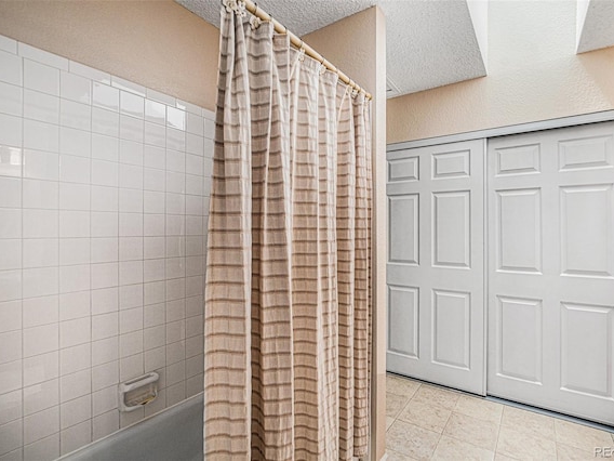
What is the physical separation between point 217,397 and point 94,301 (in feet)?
2.84

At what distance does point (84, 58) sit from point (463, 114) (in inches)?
93.3

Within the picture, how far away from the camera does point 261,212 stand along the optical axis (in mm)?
1119

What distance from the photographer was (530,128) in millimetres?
2266

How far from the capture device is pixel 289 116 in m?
1.20

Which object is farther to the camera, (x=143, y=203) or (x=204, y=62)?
(x=204, y=62)

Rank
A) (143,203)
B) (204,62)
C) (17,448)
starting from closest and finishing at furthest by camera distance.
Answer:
(17,448) < (143,203) < (204,62)

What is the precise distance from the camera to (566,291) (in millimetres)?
2189

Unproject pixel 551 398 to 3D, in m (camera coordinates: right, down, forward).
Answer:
(1.65, 1.13, 2.24)

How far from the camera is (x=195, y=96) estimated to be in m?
1.94

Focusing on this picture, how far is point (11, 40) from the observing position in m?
1.28

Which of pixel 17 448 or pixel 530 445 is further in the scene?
pixel 530 445

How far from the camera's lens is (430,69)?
2355 mm

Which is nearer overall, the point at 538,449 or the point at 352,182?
the point at 352,182

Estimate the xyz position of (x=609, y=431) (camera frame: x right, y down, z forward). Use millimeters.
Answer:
(1852, 1228, 2026)

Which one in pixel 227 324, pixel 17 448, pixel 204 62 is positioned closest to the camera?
pixel 227 324

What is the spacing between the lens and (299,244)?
1.29 metres

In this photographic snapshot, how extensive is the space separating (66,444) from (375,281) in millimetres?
1510

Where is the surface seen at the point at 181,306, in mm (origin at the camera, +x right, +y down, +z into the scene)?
(-679, 412, 1867)

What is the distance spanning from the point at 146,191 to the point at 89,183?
10.1 inches

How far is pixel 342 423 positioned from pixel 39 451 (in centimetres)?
120

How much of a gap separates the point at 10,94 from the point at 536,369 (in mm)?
3195

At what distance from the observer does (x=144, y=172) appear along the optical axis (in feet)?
5.55
